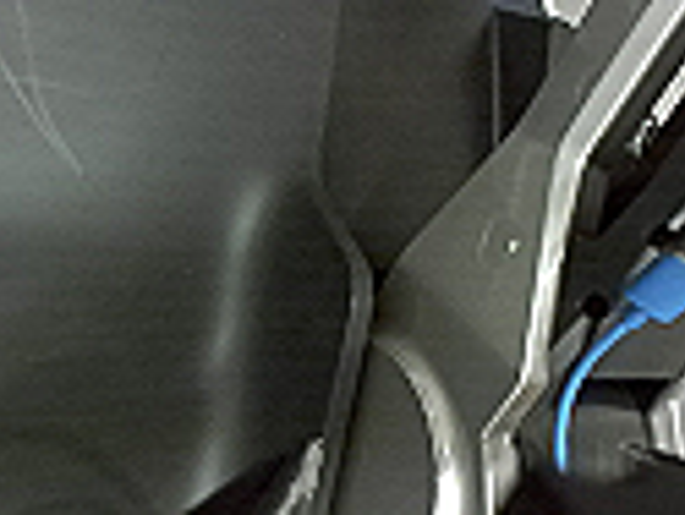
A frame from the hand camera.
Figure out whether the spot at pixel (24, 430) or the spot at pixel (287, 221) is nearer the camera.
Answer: Looking at the spot at pixel (287, 221) and the spot at pixel (24, 430), the camera sits closer to the spot at pixel (24, 430).
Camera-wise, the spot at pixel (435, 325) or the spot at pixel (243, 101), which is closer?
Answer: Looking at the spot at pixel (435, 325) and the spot at pixel (243, 101), the camera sits closer to the spot at pixel (435, 325).
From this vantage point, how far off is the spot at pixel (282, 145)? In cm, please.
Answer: Measured from the camera, the spot at pixel (282, 145) is 22.1 centimetres away.
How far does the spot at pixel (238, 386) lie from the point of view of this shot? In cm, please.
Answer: In camera coordinates, the spot at pixel (238, 386) has a depth of 19.5 centimetres.
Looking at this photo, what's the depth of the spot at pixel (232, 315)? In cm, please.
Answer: The spot at pixel (232, 315) is at a depth of 19.8 centimetres.
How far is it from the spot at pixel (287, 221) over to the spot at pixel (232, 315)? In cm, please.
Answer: Between the spot at pixel (287, 221) and the spot at pixel (232, 315), the distance is 4.4 centimetres.
